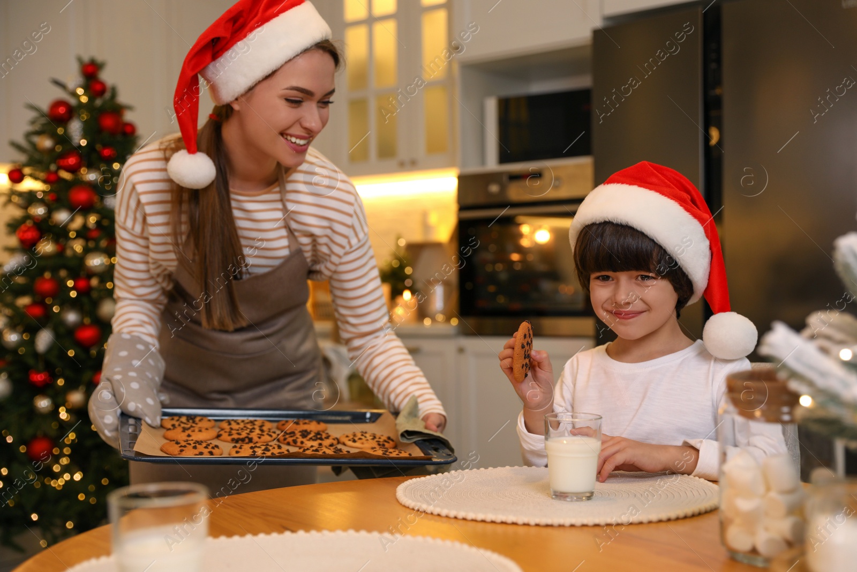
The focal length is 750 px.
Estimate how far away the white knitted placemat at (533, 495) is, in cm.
87.6
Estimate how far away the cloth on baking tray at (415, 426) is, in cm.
125.5
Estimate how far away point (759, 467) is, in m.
0.609
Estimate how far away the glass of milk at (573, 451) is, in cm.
87.6
